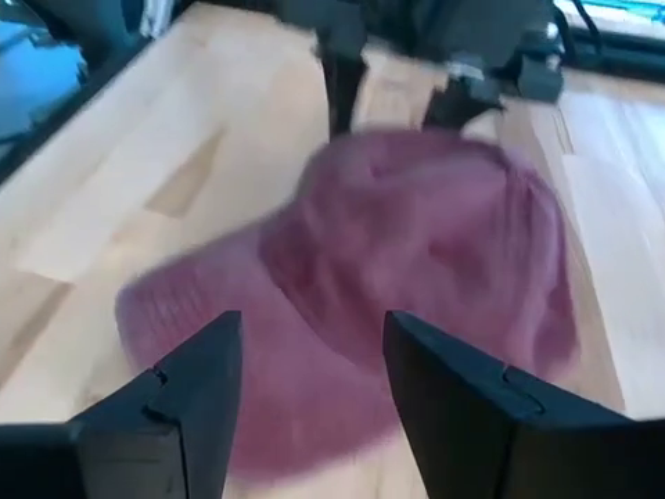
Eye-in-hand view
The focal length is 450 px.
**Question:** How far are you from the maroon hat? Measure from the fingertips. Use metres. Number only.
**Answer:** 0.131

